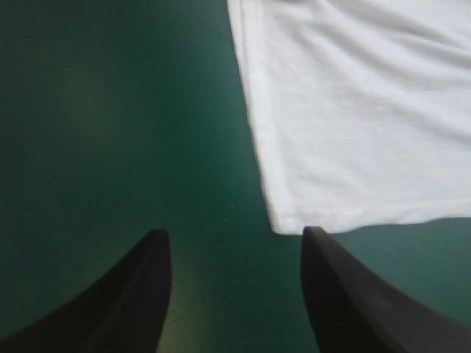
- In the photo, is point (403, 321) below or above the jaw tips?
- Point (403, 321) appears below the jaw tips in the photo.
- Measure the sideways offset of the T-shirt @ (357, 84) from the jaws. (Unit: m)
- Something like 0.115 m to the right.
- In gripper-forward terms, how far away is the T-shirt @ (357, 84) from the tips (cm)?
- About 23.5 cm along the axis.
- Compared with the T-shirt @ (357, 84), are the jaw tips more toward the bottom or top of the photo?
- The jaw tips are closer to the bottom edge than the T-shirt @ (357, 84).
